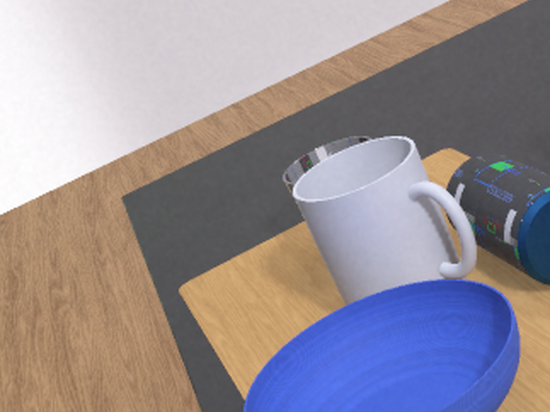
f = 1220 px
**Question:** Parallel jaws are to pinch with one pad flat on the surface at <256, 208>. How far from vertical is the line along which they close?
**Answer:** About 0 deg

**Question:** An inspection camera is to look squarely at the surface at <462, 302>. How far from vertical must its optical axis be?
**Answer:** About 74 deg

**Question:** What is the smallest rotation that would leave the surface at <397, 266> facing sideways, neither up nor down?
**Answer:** About 1 deg

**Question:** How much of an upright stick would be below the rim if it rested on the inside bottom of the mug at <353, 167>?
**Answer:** About 0.104m

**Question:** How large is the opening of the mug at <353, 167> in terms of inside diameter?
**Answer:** About 0.085m

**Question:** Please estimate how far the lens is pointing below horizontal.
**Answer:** About 19 deg

